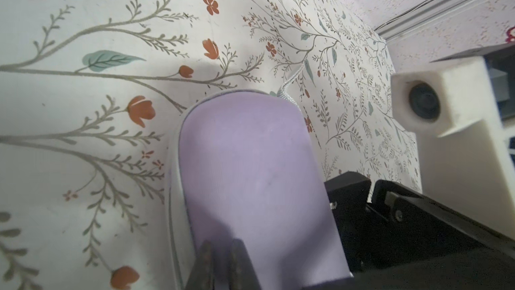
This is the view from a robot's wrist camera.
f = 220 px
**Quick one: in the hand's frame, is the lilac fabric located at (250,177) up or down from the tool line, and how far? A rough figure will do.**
To bring the jaws onto the lilac fabric vertically in the wrist view, the gripper should travel 2 centimeters up.

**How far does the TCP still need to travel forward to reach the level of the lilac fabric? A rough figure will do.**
Ignoring sideways offset, the lilac fabric is ahead of the fingertips along the tool axis by 2 centimeters.

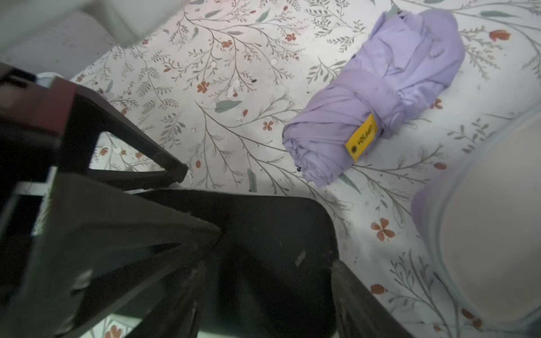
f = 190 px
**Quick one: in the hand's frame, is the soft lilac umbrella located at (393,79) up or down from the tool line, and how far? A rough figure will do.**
To bring the jaws onto the soft lilac umbrella vertically in the wrist view, the gripper should travel 8 centimeters up.

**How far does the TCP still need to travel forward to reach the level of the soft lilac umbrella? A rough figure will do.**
Ignoring sideways offset, the soft lilac umbrella is ahead of the fingertips along the tool axis by 8 centimeters.

